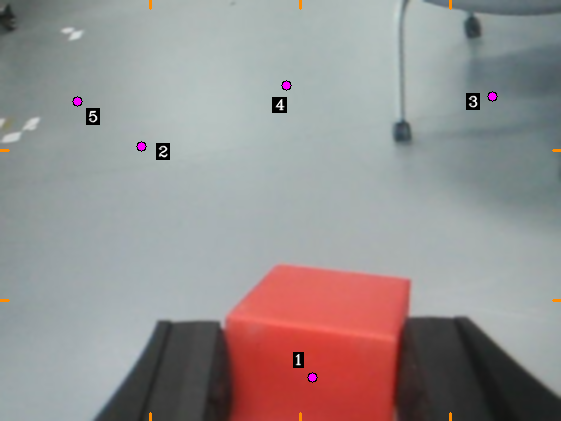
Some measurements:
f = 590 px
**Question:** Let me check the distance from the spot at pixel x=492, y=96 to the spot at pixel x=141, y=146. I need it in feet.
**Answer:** Around 3.4 feet.

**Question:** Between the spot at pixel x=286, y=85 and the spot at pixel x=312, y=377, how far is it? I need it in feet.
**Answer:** I'd say 6.0 feet.

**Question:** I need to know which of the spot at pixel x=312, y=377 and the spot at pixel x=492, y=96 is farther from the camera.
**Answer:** It would be the spot at pixel x=492, y=96.

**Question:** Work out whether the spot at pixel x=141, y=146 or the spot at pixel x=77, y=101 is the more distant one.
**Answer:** The farther one is the spot at pixel x=77, y=101.

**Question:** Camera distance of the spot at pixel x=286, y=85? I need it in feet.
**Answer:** 6.2 feet.

